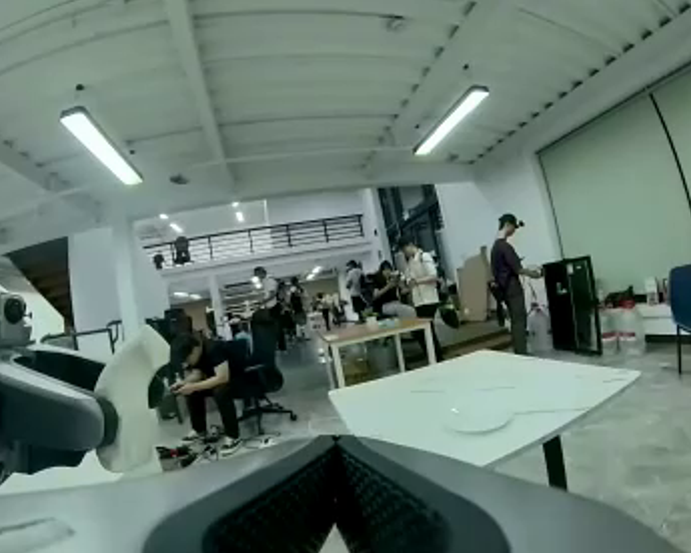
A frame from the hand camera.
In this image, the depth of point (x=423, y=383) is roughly 0.96 meters.
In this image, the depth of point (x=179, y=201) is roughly 3.61 meters.
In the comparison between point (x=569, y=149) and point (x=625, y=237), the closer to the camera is point (x=625, y=237).
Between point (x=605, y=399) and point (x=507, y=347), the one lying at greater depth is point (x=507, y=347).
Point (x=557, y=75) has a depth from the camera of 2.46 meters.
